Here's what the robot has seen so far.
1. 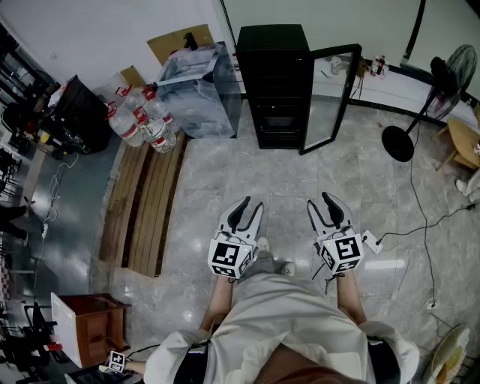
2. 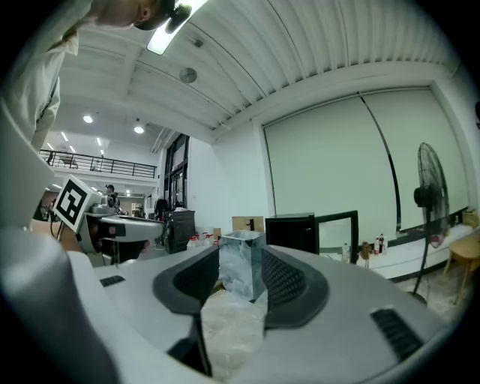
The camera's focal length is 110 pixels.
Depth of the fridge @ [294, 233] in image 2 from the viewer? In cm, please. 77
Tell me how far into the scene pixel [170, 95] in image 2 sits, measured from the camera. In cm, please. 127
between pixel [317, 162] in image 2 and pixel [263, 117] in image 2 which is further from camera pixel [263, 117] in image 2
